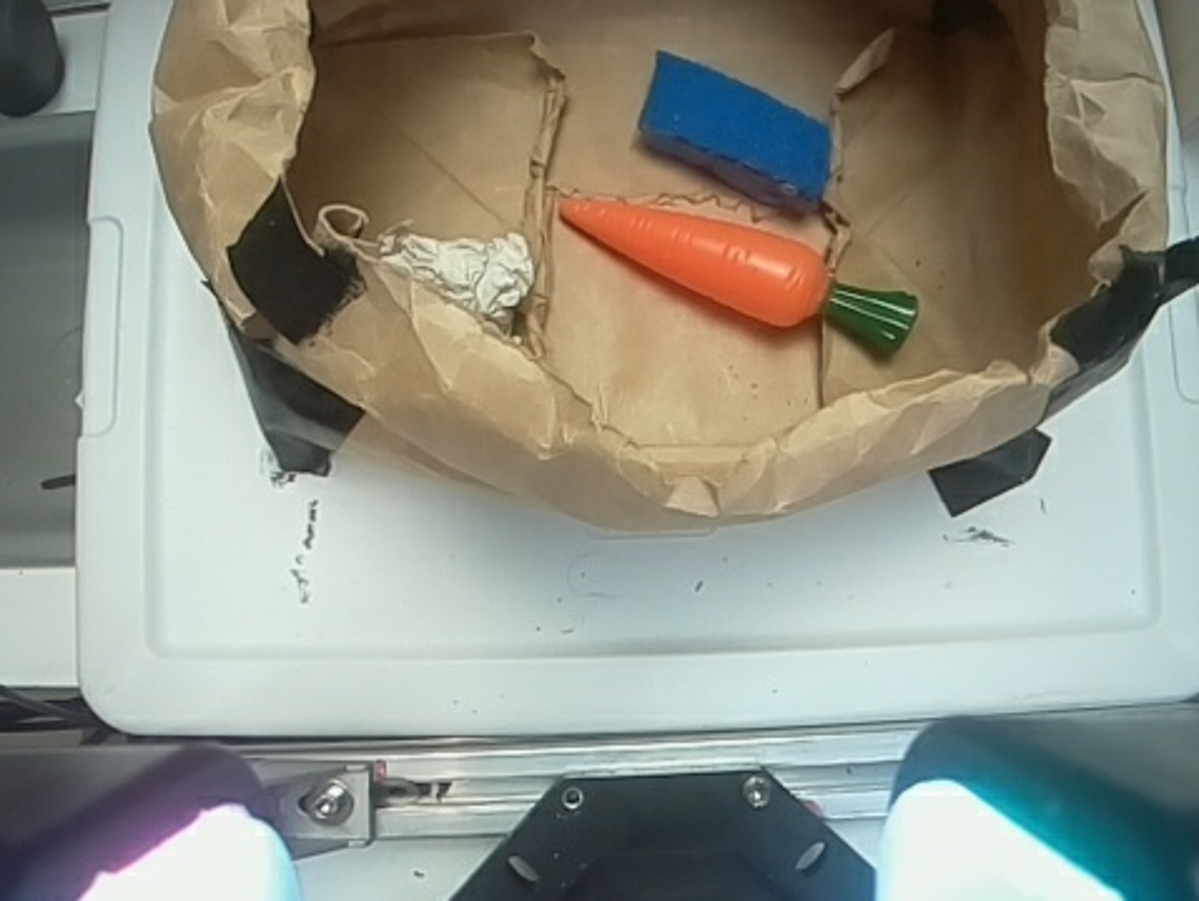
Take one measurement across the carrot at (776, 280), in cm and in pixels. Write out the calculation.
Physical span ≈ 12.7 cm
Edges: (564, 201), (909, 330)
Apparent span = √((909 - 564)² + (330 - 201)²) = 368 px
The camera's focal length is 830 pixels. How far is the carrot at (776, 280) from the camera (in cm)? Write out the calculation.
Depth = focal length × physical span / apparent span = 830 × 12.7 / 368 = 28.6 cm
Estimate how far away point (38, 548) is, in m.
0.314
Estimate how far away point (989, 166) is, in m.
0.289
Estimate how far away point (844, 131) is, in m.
0.290
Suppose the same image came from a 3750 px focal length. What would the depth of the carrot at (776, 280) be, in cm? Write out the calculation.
Depth = focal length × physical span / apparent span = 3750 × 12.7 / 368 = 129.4 cm
